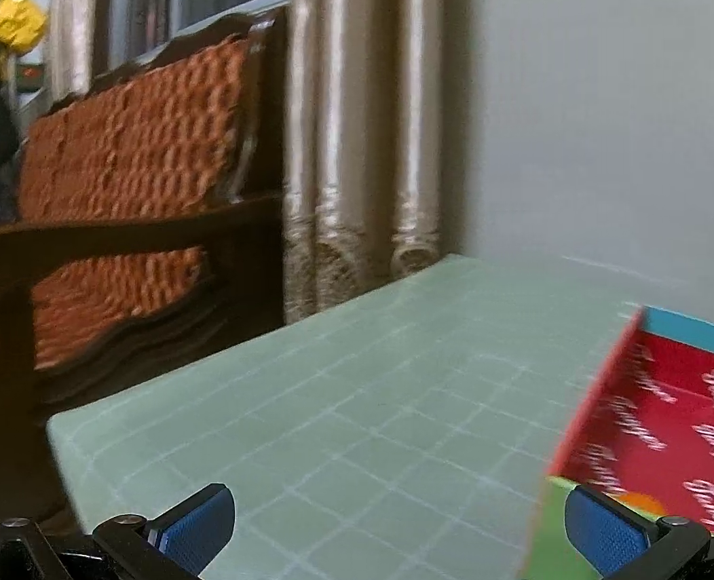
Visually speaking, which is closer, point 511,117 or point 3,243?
point 3,243

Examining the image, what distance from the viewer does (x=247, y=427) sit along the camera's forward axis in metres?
0.29

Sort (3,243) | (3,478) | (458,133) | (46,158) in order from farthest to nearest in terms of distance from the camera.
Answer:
(46,158) > (458,133) > (3,478) > (3,243)

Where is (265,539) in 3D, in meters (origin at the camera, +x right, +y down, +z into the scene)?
(-0.042, 0.107, 0.200)

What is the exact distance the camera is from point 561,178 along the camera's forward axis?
23.99 inches

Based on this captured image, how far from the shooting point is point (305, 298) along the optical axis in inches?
27.79

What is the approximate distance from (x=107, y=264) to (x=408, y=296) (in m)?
0.78

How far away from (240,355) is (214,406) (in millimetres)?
74

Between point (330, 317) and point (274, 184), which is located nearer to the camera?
point (330, 317)

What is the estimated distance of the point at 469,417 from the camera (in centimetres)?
29.7

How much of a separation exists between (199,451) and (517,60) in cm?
60.4

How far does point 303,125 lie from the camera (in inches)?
25.35

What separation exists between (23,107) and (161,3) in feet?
2.82

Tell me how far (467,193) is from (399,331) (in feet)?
1.16

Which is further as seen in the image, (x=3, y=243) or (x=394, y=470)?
(x=3, y=243)

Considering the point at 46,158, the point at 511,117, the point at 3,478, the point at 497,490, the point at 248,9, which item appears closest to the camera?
the point at 497,490

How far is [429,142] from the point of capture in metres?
0.65

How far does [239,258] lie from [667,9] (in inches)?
26.71

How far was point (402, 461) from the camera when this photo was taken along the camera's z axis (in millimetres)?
256

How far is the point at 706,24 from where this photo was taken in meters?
0.43

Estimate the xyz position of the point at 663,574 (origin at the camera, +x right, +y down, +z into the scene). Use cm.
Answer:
(5.0, 4.5, 6.2)

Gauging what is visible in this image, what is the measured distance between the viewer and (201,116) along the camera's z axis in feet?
2.64

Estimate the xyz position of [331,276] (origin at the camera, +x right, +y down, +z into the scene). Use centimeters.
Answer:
(-3.4, -1.8, 67.4)
